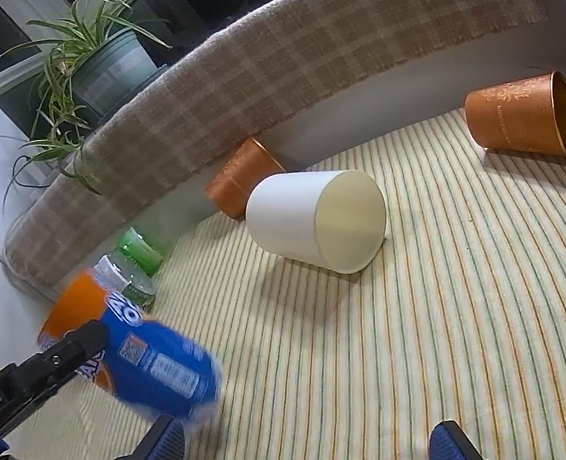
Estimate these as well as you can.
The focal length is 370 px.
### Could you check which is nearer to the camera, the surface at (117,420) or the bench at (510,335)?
the bench at (510,335)

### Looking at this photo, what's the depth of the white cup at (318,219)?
23.6 centimetres

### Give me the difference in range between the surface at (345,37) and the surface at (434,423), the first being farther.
20.4 centimetres

